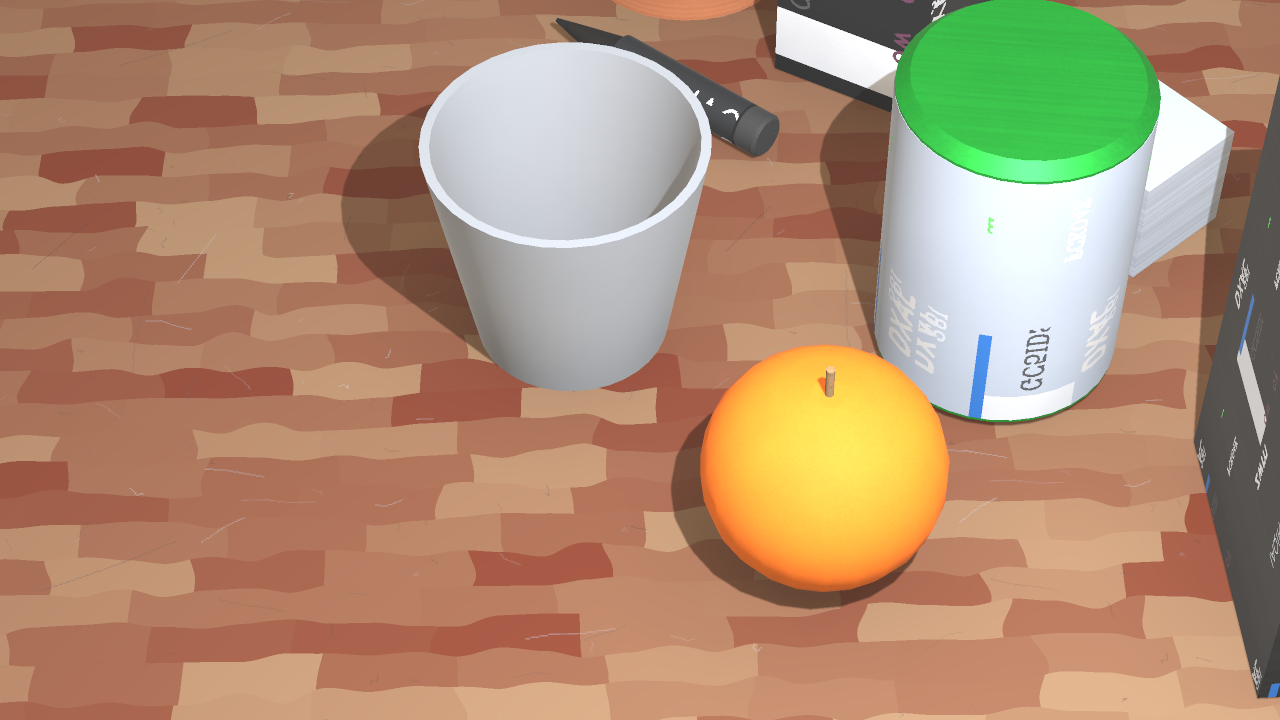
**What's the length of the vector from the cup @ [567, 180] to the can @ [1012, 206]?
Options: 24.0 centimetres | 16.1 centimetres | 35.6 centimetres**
16.1 centimetres

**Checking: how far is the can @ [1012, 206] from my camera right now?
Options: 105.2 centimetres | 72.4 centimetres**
72.4 centimetres

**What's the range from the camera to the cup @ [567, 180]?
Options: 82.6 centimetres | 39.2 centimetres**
82.6 centimetres

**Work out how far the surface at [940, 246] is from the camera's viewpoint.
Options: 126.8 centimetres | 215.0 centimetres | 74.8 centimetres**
74.8 centimetres

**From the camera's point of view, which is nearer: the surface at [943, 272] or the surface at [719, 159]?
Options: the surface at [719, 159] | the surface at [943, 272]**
the surface at [943, 272]

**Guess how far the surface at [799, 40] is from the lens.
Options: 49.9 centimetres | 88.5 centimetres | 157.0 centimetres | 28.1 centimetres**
88.5 centimetres

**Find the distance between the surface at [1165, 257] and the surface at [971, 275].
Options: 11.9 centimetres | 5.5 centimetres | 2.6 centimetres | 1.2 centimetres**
11.9 centimetres

